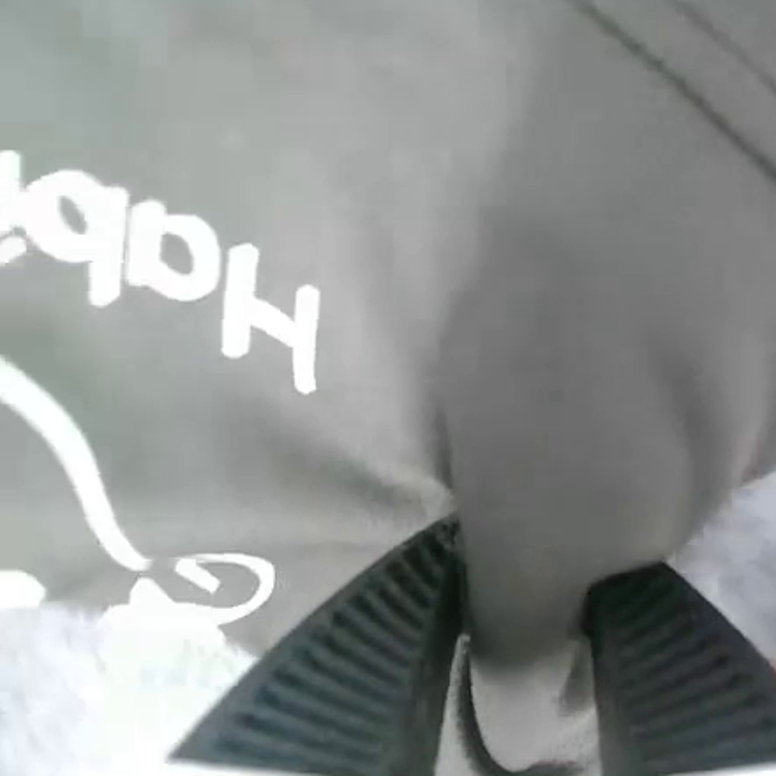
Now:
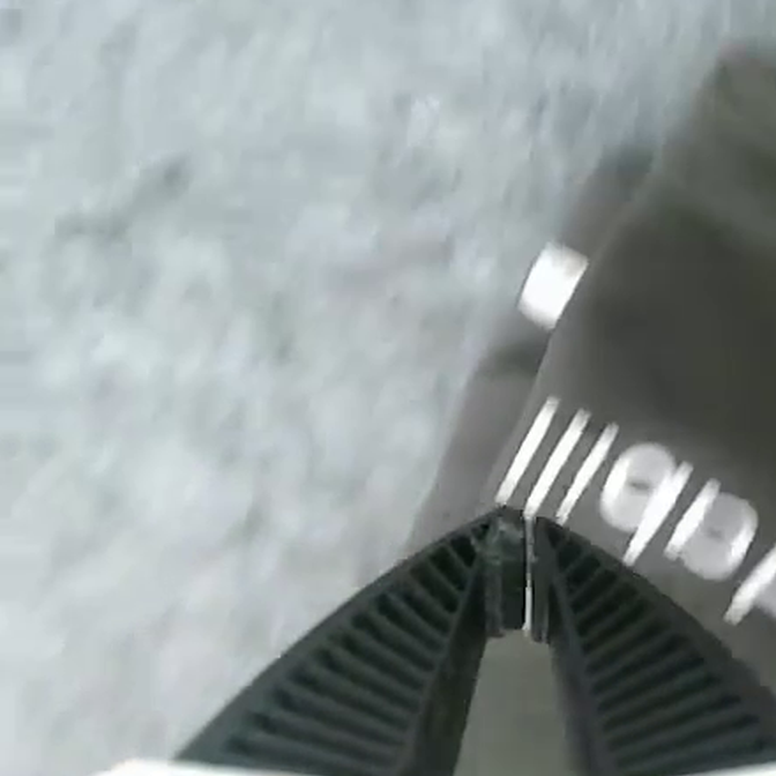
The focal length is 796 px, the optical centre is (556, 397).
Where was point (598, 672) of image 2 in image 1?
on the gripper
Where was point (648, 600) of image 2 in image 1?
on the gripper
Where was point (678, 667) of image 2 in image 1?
on the gripper
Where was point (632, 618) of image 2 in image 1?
on the gripper
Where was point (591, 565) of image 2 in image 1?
on the gripper
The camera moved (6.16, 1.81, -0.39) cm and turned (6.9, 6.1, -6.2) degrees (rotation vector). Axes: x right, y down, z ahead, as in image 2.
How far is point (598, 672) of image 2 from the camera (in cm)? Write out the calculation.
Same point in image 1: it moves with the camera, so can't triangulate
Depth by eye ~ 9.6 cm
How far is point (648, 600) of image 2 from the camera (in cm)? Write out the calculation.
Same point in image 1: it moves with the camera, so can't triangulate
Depth by eye ~ 10.8 cm
